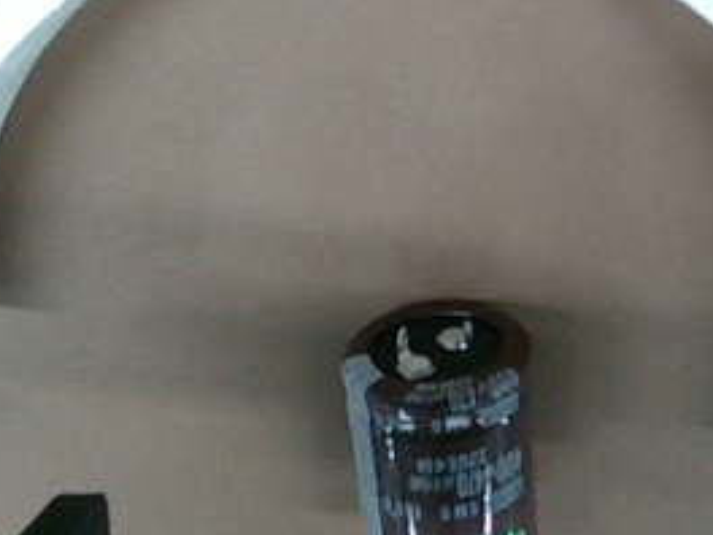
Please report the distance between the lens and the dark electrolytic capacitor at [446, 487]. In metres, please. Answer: About 0.165 m
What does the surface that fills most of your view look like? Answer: Plain and brownish-beige
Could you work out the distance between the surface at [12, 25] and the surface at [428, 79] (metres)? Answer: About 0.061 m
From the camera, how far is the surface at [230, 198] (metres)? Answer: About 0.180 m
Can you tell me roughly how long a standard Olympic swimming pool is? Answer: A standard Olympic swimming pool is 50 metres long.
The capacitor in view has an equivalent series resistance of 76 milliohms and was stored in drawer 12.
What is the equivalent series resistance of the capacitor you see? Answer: Its equivalent series resistance is 76 milliohms.
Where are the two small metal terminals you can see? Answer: On the end of the capacitor
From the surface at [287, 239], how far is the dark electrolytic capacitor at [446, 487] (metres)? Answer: About 0.050 m
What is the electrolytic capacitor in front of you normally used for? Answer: It is used to store electric charge and smooth the voltage in a circuit.
